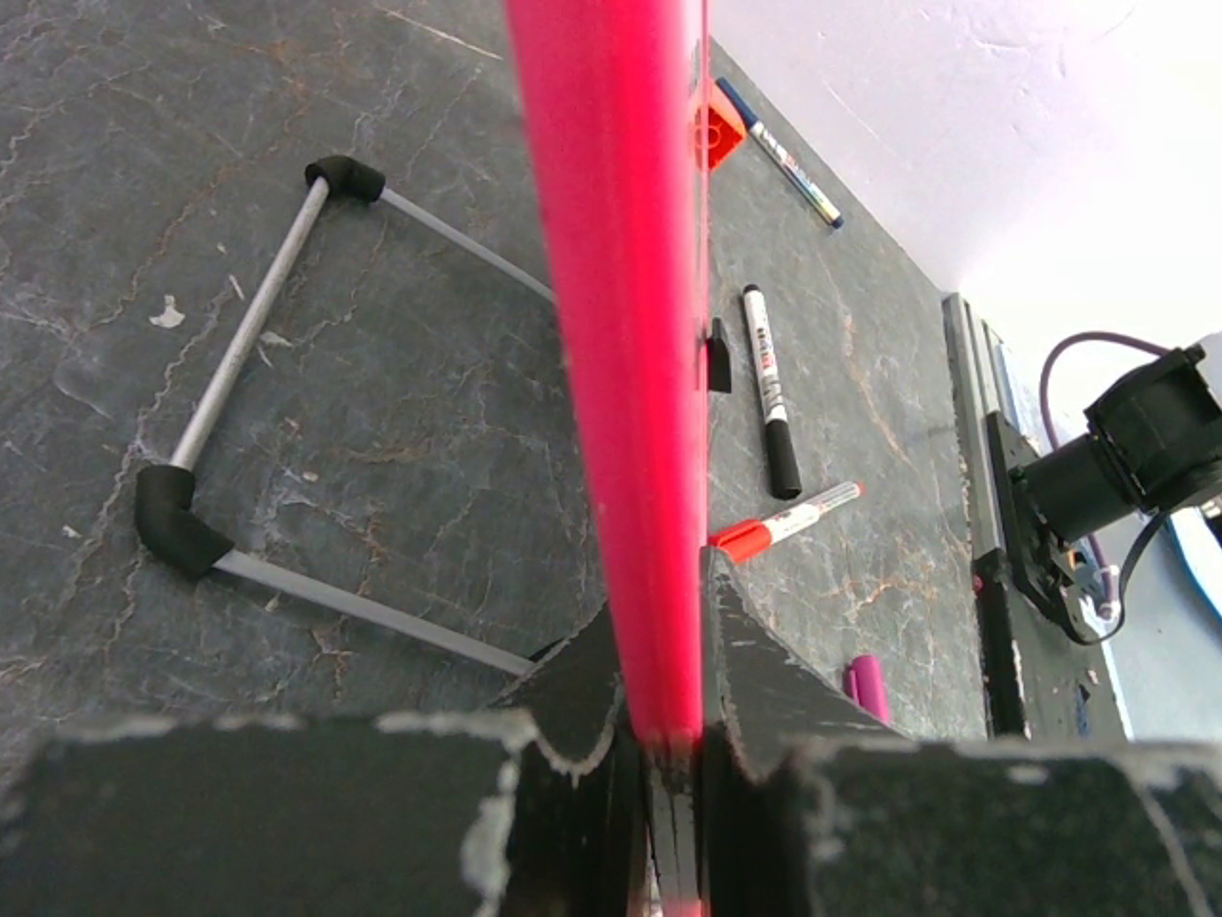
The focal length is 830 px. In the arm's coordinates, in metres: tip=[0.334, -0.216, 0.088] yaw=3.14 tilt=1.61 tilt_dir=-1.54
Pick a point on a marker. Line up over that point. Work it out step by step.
Marker: at (778, 434)
Where the gripper would land: (450, 728)
Gap right in the image ≈ 0.130 m
Gap up in the image ≈ 0.179 m
Image right, in the arm's axes = (cos(yaw), sin(yaw)) = (cos(3.14), sin(3.14)) = (-1.000, 0.002)
Image up, in the arm's axes = (-sin(yaw), cos(yaw)) = (-0.002, -1.000)
Move = gap right * image right + gap up * image up = 0.130 * (-1.000, 0.002) + 0.179 * (-0.002, -1.000) = (-0.130, -0.179) m
New position = tip + move = (0.334, -0.216) + (-0.130, -0.179) = (0.204, -0.395) m
Distance to move = sqrt((-0.130)^2 + (-0.179)^2) = 0.221 m
Lined up to begin with (within 0.02 m)? 0.221 >= 0.02, so no
